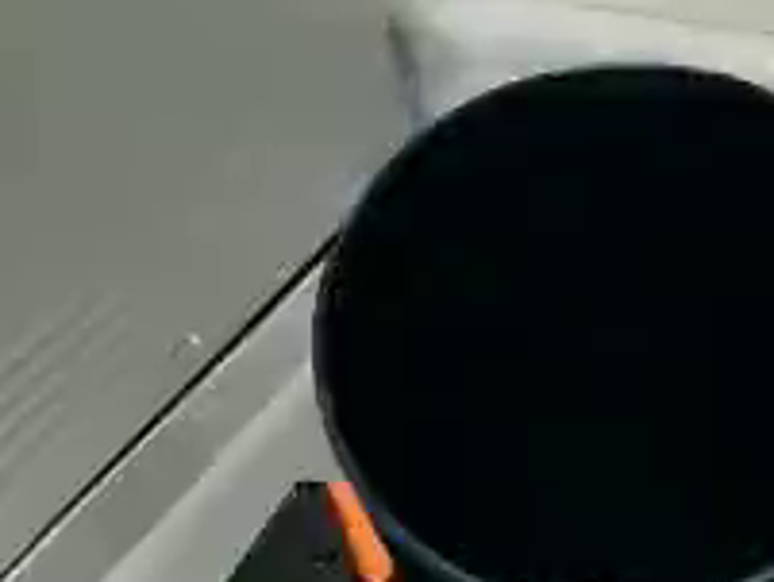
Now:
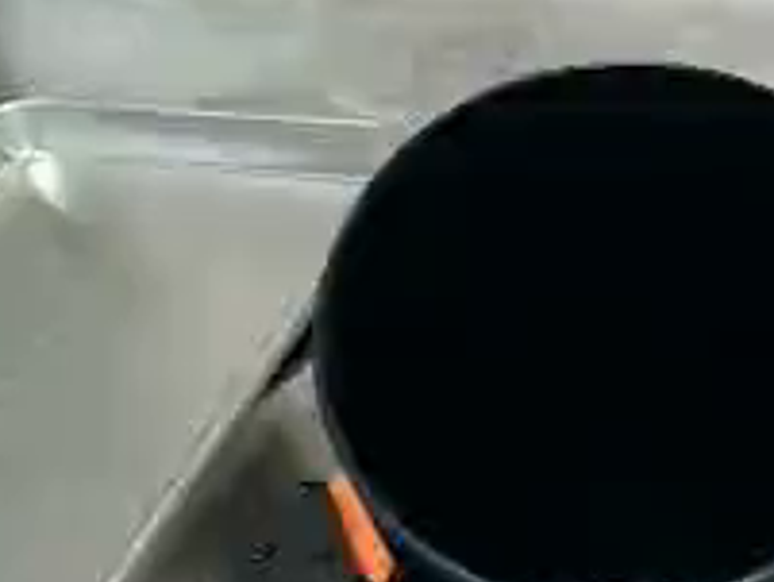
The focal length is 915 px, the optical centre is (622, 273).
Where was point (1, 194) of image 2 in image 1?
hidden
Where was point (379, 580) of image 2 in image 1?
on the gripper
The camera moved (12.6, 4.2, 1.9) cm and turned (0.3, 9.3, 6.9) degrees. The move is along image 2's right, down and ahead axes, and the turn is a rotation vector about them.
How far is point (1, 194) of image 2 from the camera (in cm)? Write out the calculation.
Match in image 1: hidden, so can't triangulate
Depth ≈ 43.8 cm
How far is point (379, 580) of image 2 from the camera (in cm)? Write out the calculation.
Match in image 1: it moves with the camera, so can't triangulate
Depth ≈ 13.7 cm
